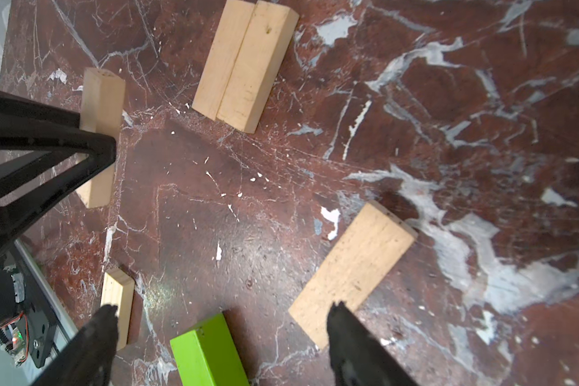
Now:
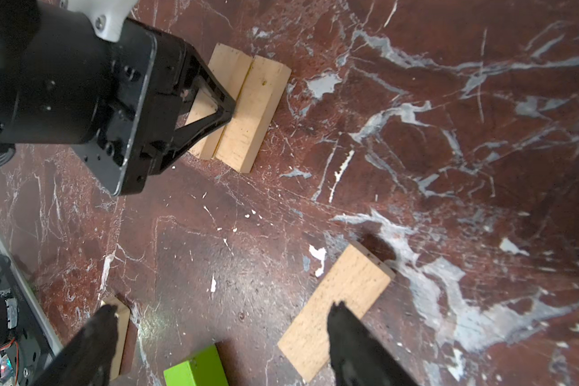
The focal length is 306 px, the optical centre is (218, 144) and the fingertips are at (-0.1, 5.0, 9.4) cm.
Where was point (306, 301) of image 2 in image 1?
[318, 266]
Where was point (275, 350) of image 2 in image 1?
[286, 316]
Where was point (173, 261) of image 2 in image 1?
[176, 230]
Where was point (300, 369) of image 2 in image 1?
[313, 336]
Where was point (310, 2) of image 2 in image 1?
out of view
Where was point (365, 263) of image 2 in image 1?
[385, 223]
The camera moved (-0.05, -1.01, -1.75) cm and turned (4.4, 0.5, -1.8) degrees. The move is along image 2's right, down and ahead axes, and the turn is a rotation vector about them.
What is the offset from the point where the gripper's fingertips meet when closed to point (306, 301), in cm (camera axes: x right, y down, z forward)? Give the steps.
Match in image 1: (318, 266)
Lens distortion: small
Without the rotation = (318, 266) rotated by (-4.4, -0.5, 1.8) degrees = (314, 297)
Disparity in x = 314 - 306 = 8 px, too small to triangulate
Estimated depth: about 19.2 cm
Right of the camera: about 5.5 cm
Down from the camera: about 9.3 cm
Offset = (right, down, depth) - fingertips = (5.5, 9.3, 19.2) - (-0.1, 5.0, 9.4) = (5.6, 4.3, 9.8) cm
Would the fingertips close on that exact spot? no
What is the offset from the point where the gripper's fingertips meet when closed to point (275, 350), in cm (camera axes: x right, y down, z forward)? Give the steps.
Match in image 1: (286, 316)
Lens distortion: small
Without the rotation = (286, 316) rotated by (-4.4, -0.5, 1.8) degrees = (280, 350)
Disparity in x = 280 - 275 = 5 px, too small to triangulate
Estimated depth: about 20.1 cm
Right of the camera: about 3.8 cm
Down from the camera: about 12.7 cm
Offset = (right, down, depth) - fingertips = (3.8, 12.7, 20.1) - (-0.1, 5.0, 9.4) = (3.9, 7.7, 10.7) cm
Would the fingertips close on that exact spot? no
